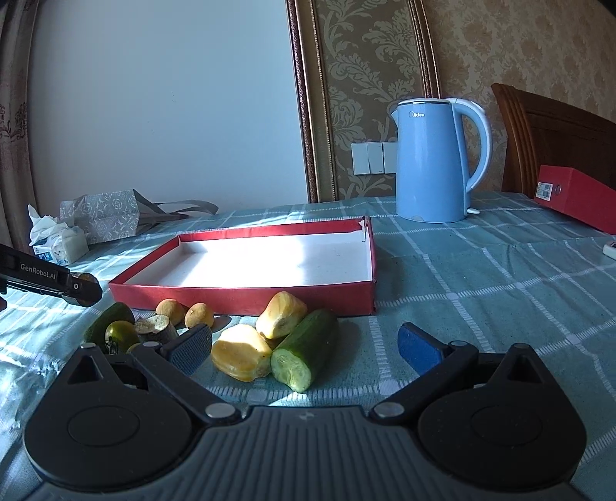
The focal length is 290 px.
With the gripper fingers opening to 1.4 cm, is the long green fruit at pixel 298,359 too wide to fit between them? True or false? True
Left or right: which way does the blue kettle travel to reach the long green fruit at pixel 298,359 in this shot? Left
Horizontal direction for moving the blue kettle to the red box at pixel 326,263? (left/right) Left
